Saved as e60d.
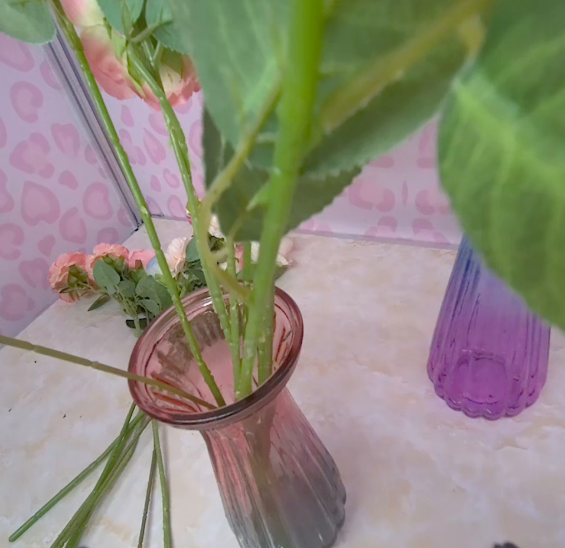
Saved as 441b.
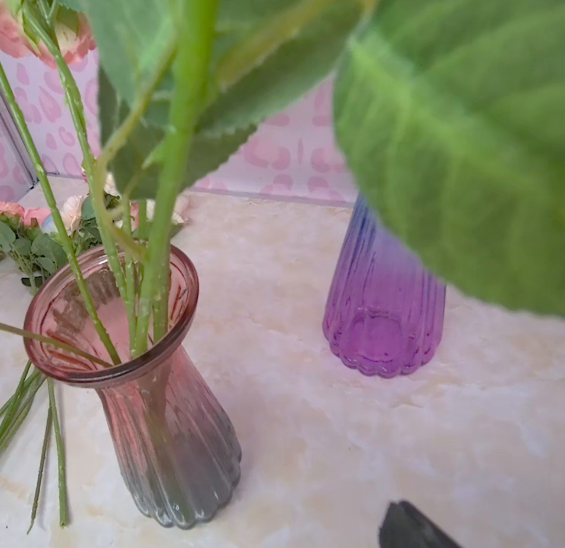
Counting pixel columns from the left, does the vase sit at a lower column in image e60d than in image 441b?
no
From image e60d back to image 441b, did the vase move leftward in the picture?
yes
